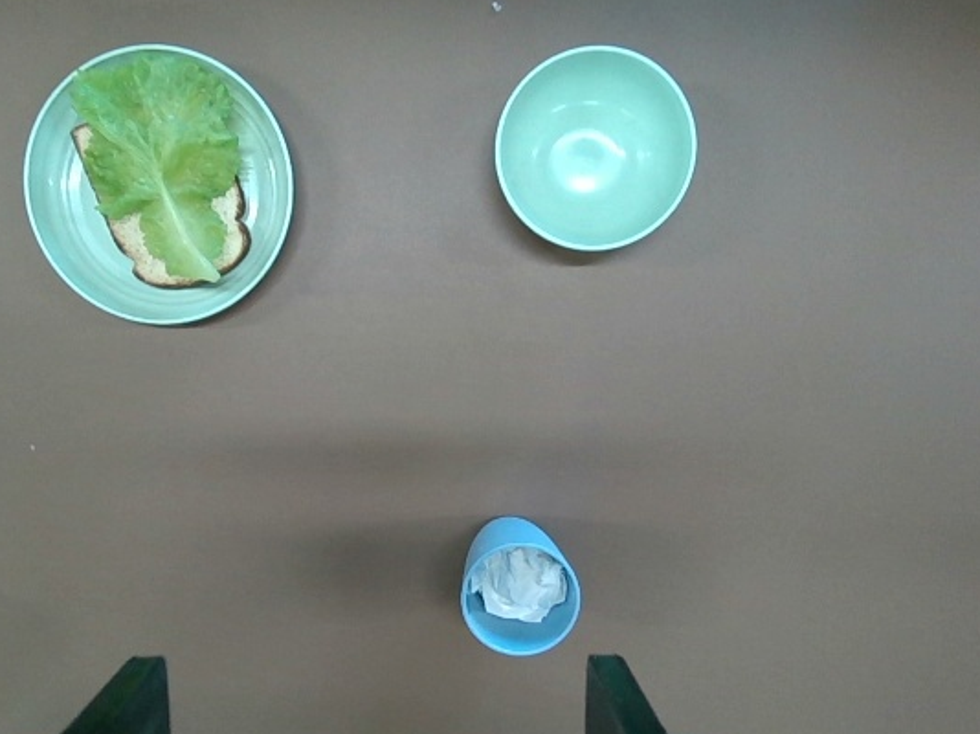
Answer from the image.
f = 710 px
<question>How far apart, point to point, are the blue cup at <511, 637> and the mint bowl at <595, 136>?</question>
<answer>14.2 in.</answer>
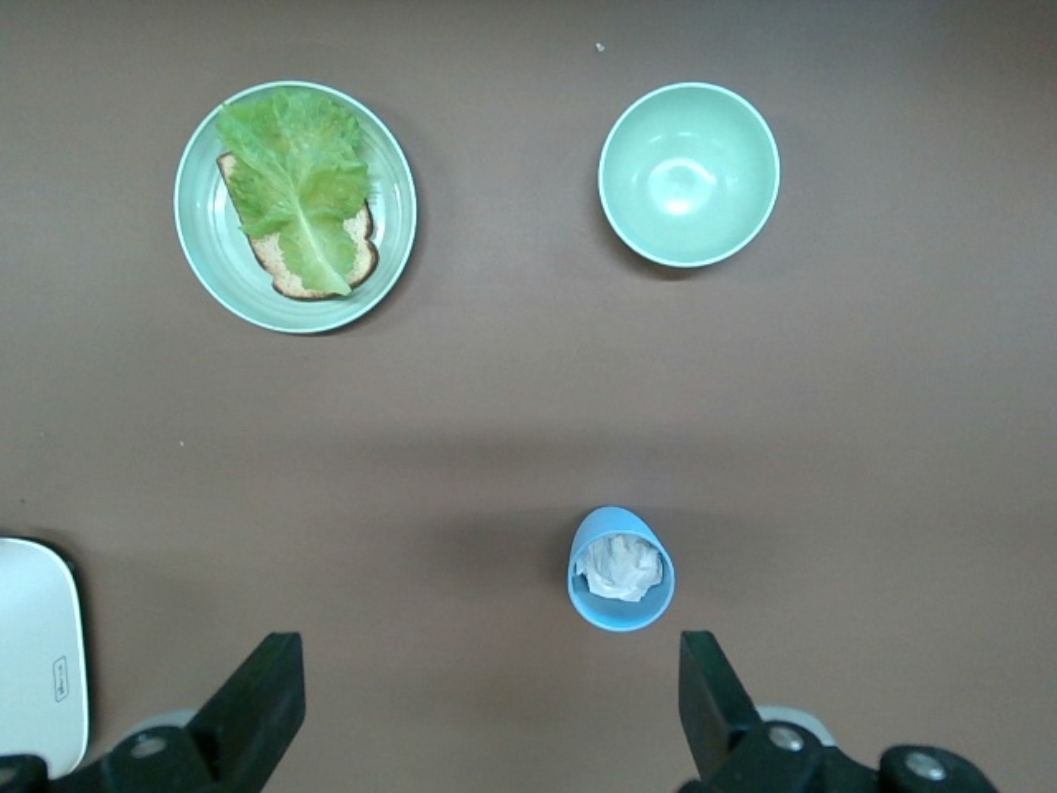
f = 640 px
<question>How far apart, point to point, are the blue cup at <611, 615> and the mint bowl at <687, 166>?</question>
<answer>14.2 in.</answer>
